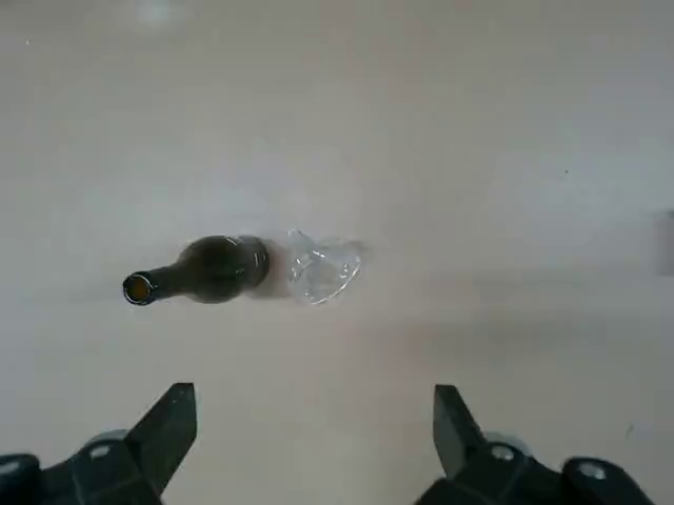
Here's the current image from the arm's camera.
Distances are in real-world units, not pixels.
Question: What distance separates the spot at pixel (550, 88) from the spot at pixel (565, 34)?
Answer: About 7.9 cm.

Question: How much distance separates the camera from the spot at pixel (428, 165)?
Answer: About 60.3 cm.

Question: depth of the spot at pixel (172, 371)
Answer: About 64.5 cm.

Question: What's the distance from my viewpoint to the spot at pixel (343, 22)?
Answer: About 59.9 cm.

